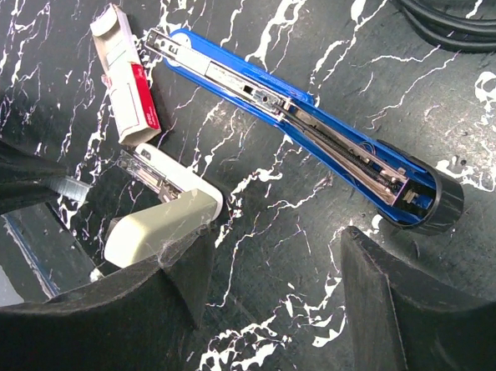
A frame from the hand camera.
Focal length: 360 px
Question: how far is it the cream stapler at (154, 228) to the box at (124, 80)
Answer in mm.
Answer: approx 186 mm

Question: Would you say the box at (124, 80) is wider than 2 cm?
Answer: yes

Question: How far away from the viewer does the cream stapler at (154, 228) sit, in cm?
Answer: Somewhere near 19.9 cm.

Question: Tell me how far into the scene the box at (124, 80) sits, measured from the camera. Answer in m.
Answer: Roughly 0.321 m from the viewpoint.

